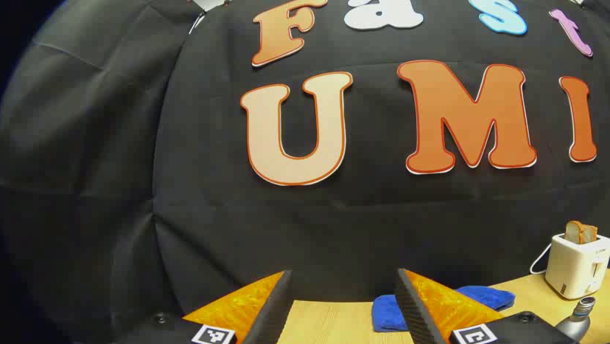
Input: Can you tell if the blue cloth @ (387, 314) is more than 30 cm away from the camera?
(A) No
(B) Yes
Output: B
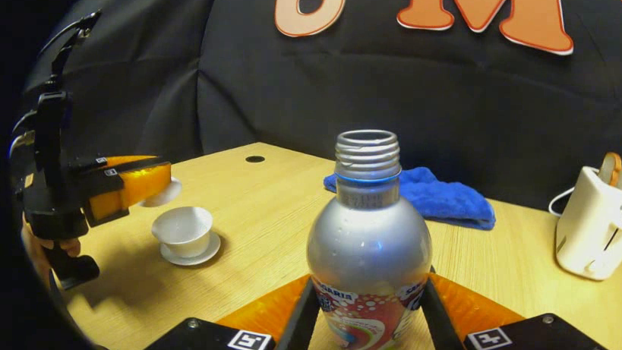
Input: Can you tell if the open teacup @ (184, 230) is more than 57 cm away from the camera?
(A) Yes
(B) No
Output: B
